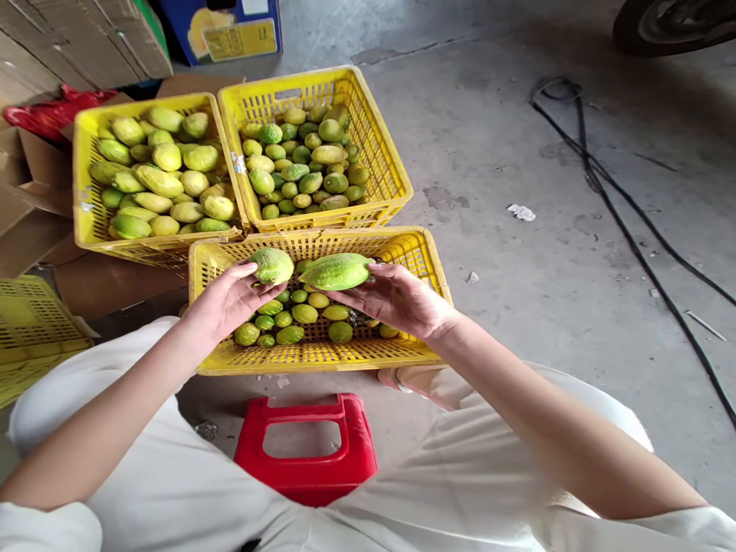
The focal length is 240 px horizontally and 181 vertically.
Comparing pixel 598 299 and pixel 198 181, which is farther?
pixel 598 299

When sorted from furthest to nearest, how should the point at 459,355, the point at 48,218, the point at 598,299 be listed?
the point at 598,299, the point at 48,218, the point at 459,355

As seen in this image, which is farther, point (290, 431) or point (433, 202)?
point (433, 202)

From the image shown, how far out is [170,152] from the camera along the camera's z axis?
0.43m

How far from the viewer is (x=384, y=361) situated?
0.46 m

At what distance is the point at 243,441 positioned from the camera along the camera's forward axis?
1.442 feet

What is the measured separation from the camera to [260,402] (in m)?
0.58

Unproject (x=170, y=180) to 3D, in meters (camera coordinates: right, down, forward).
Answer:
(-0.416, -0.277, 0.416)

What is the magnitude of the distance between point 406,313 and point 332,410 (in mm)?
486

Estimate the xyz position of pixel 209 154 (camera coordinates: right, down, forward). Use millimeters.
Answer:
(-352, -370, 465)

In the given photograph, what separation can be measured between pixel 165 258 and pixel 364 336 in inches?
24.83

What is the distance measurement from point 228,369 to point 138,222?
17.17 inches

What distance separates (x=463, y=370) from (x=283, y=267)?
220 mm

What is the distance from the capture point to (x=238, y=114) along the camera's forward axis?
1.838 ft

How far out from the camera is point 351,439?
18.81 inches

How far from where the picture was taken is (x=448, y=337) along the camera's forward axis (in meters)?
0.27

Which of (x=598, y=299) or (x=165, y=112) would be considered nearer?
(x=165, y=112)

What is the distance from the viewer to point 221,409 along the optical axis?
0.58 metres

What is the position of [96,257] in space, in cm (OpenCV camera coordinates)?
(-88.6, -8.5, 56.9)

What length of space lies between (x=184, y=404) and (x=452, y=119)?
1.48 meters

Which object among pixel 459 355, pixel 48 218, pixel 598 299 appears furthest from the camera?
pixel 598 299

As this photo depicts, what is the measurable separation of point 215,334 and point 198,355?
0.03 meters

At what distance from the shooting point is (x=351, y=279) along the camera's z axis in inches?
9.91
